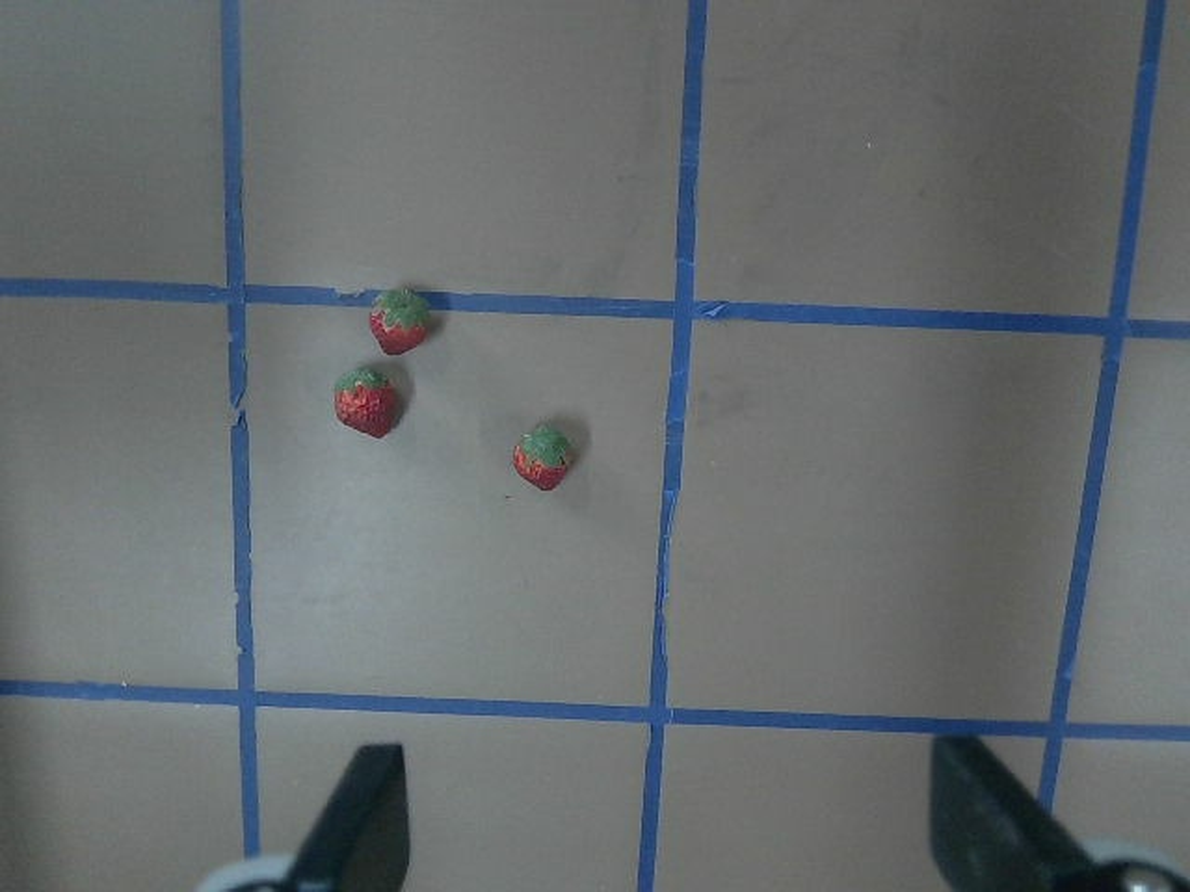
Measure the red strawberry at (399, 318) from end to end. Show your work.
Real span ≈ 3.3 cm
Edges: (399, 290), (399, 354)
Span in the image = 354 − 290 = 64 px
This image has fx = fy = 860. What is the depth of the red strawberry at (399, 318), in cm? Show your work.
Depth = focal length × real span ÷ span in the image = 860 × 3.3 ÷ 64 = 44.3 cm
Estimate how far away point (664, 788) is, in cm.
52.2
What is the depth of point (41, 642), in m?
0.508
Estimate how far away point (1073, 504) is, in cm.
48.9
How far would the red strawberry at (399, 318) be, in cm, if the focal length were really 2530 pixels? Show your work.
Depth = focal length × real span ÷ span in the image = 2530 × 3.3 ÷ 64 = 130.5 cm
